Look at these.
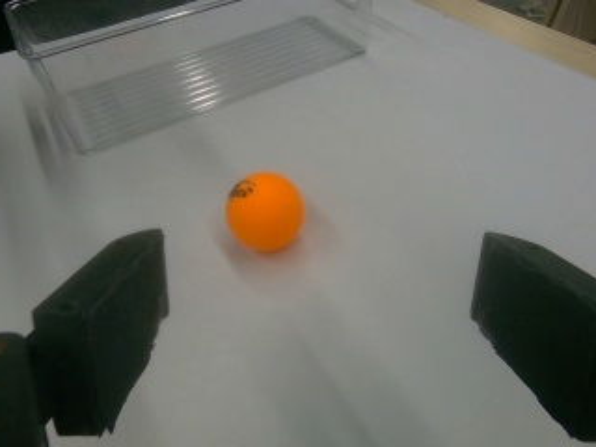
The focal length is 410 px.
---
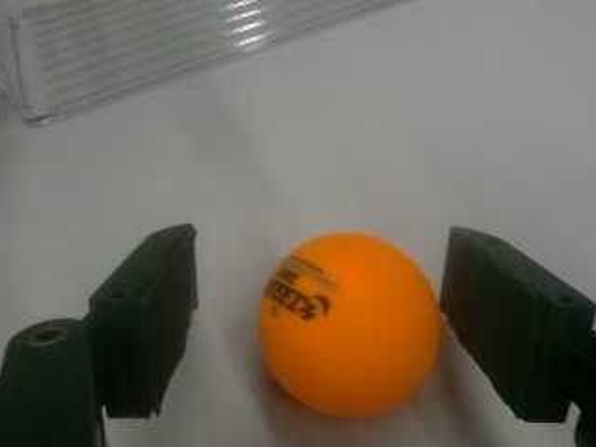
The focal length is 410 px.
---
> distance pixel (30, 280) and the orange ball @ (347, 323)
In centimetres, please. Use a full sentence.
The distance of pixel (30, 280) from the orange ball @ (347, 323) is about 10.8 cm.
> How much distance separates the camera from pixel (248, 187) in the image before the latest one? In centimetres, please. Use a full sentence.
From the lens, pixel (248, 187) in the image before the latest one is about 19.5 cm away.
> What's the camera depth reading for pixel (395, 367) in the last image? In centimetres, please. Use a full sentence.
Relative to the camera, pixel (395, 367) in the last image sits at a depth of 8.0 cm.
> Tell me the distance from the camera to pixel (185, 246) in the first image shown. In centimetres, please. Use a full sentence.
The distance between the lens and pixel (185, 246) in the first image shown is 22.3 cm.
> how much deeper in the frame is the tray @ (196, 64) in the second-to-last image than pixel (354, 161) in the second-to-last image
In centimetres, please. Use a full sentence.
The offset in depth of the tray @ (196, 64) in the second-to-last image relative to pixel (354, 161) in the second-to-last image is 8.5 cm.
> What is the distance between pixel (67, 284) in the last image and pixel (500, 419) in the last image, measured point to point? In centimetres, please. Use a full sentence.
distance from pixel (67, 284) in the last image to pixel (500, 419) in the last image is roughly 12.9 cm
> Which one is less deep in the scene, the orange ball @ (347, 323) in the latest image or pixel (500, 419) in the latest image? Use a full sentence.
From the camera's viewpoint, the closer of the orange ball @ (347, 323) in the latest image and pixel (500, 419) in the latest image is the orange ball @ (347, 323) in the latest image.
